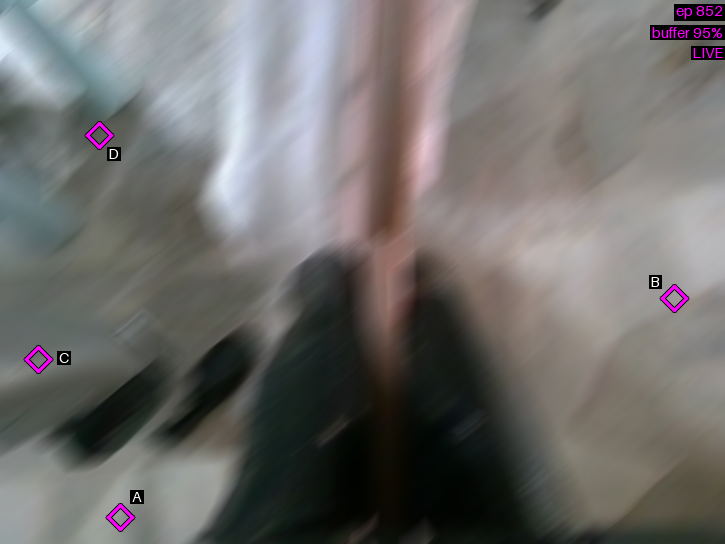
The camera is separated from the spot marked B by 74.0 centimeters.
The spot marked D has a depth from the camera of 82.8 centimeters.
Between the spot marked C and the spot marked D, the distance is 69.5 centimeters.
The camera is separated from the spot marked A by 66.2 centimeters.
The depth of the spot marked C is 26.7 centimeters.
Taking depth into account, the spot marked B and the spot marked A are 90.9 centimeters apart.
